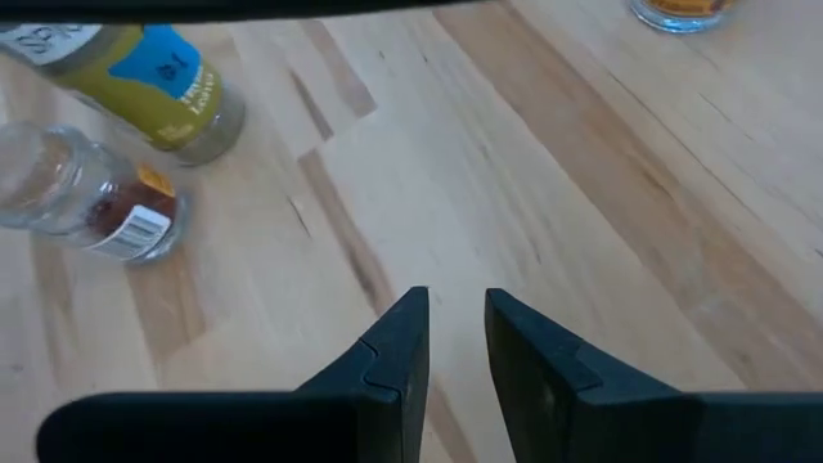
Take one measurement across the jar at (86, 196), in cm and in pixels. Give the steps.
Real size ≈ 3.8 cm
Endpoints: (72, 246), (101, 146)
Size in pixels = √((101 - 72)² + (246 - 146)²) = 104 px
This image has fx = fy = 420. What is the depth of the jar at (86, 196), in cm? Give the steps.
Distance from the camera = focal length · real size / size in pixels = 420 · 3.8 / 104 = 15.3 cm
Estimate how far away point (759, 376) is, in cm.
12.3
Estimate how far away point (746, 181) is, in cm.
14.1
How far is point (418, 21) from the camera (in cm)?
19.3
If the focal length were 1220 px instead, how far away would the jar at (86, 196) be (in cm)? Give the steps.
Distance from the camera = focal length · real size / size in pixels = 1220 · 3.8 / 104 = 44.6 cm
